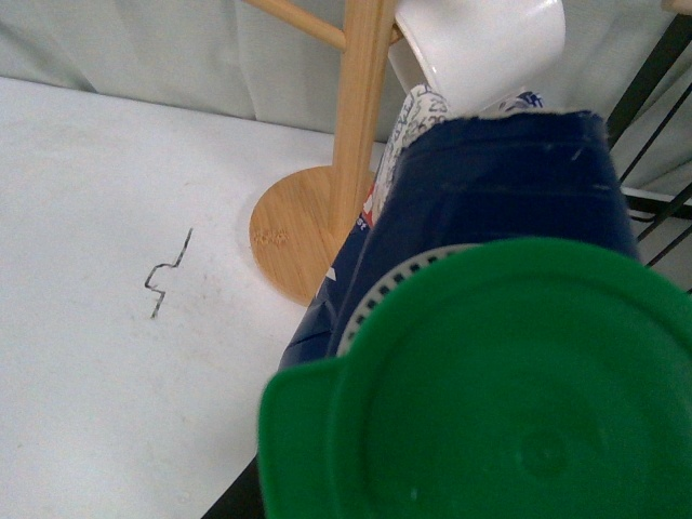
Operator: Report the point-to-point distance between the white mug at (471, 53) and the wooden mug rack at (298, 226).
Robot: 15.4 centimetres
